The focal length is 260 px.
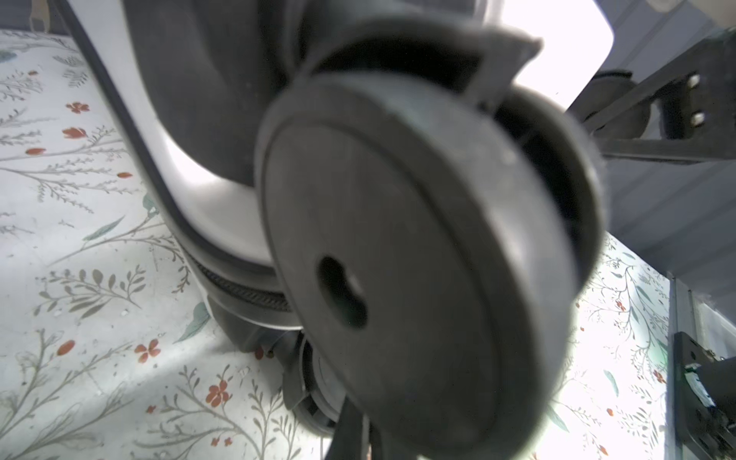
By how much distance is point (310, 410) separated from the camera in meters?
0.155

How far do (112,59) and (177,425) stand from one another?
17.2 cm

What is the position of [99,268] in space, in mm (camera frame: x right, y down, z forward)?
(-183, 25, 175)

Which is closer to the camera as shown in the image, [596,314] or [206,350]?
[206,350]

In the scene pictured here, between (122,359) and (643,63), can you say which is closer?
(122,359)

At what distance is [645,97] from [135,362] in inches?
14.28

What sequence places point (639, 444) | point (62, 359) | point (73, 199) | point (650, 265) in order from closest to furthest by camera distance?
point (62, 359) → point (73, 199) → point (639, 444) → point (650, 265)

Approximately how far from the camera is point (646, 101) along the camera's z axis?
7.02 inches

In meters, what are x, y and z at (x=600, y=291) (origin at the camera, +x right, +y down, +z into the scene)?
(0.345, 0.085, 0.382)

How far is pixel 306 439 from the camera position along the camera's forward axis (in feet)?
0.519

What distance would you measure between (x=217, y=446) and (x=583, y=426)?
0.296 m

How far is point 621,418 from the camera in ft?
0.827

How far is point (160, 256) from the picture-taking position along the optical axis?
19.4cm

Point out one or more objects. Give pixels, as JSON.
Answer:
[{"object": "black zipper", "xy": [239, 294]}]

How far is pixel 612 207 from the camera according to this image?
565 millimetres

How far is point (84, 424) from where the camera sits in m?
0.131

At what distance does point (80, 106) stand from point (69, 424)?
10.81 inches

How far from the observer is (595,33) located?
14.3cm
